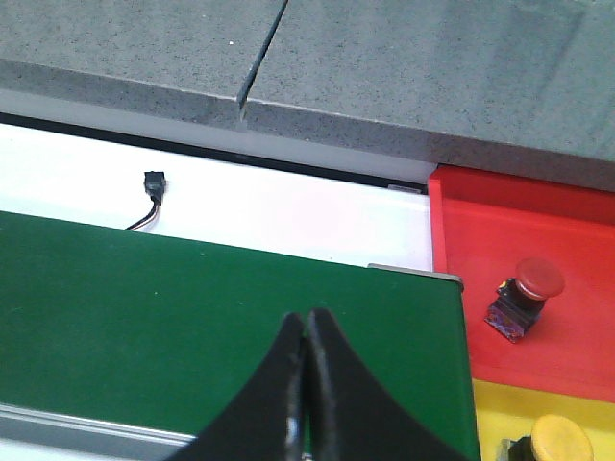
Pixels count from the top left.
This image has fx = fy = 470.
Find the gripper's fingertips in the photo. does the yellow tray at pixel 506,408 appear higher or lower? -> lower
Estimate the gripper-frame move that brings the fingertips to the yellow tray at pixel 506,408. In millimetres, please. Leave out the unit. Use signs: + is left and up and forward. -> [-157, -204, 207]
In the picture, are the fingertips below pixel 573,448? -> no
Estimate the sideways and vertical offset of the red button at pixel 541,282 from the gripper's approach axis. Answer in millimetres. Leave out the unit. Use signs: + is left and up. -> [-185, -111]
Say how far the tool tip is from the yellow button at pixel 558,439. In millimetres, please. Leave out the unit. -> 263
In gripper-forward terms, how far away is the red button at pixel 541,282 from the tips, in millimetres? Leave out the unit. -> 243
